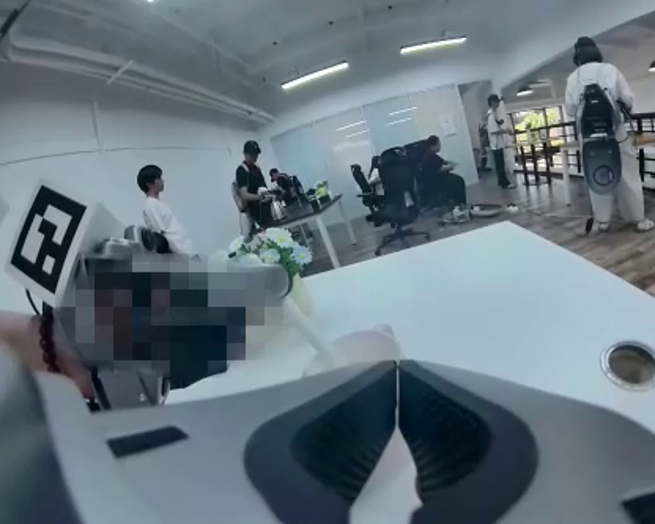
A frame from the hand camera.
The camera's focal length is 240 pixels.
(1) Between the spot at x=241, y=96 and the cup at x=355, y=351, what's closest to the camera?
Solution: cup at x=355, y=351
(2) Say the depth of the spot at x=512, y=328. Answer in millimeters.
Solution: 241
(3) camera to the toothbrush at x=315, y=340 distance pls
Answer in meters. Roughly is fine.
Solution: 0.18
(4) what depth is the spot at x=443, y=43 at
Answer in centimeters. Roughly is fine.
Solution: 276
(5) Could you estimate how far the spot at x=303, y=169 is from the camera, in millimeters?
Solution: 4787
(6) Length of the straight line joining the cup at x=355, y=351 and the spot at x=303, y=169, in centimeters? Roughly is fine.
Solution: 503
